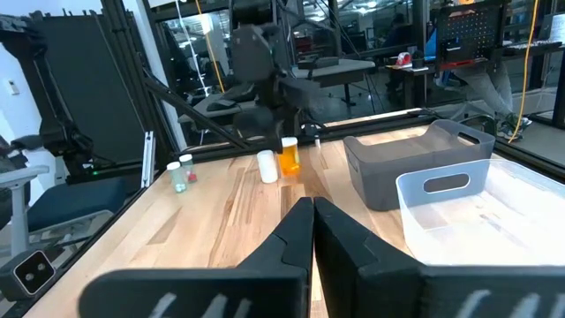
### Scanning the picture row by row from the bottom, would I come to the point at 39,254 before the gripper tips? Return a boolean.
True.

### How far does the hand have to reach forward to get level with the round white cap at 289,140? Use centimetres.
42.4cm.

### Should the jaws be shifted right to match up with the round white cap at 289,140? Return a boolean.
False

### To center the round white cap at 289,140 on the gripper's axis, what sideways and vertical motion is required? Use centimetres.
Left 1.1cm, then down 10.4cm.

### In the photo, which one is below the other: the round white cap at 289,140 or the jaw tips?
The jaw tips.

